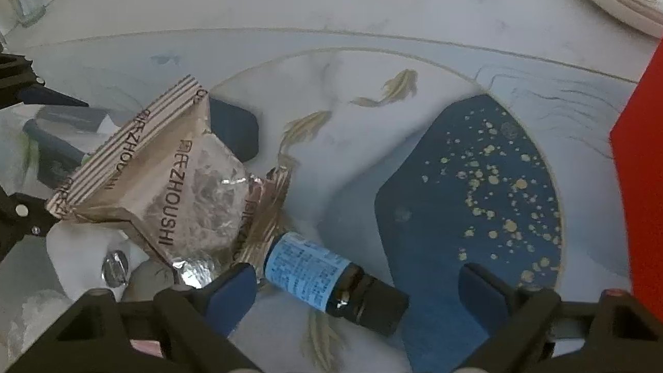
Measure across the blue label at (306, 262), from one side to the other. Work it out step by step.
True span: about 2.4 cm
Opposite edges: (290, 293), (317, 244)
Span in pixels = sqrt((317 - 290)^2 + (293 - 244)^2) = 56 px
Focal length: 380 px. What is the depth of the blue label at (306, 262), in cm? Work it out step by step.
Distance = focal length * true span / span in pixels = 380 * 2.4 / 56 = 16.3 cm
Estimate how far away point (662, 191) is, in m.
0.15
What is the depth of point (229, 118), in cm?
23.8
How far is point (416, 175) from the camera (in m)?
0.21
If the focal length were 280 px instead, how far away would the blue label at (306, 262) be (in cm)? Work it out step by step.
Distance = focal length * true span / span in pixels = 280 * 2.4 / 56 = 12.0 cm
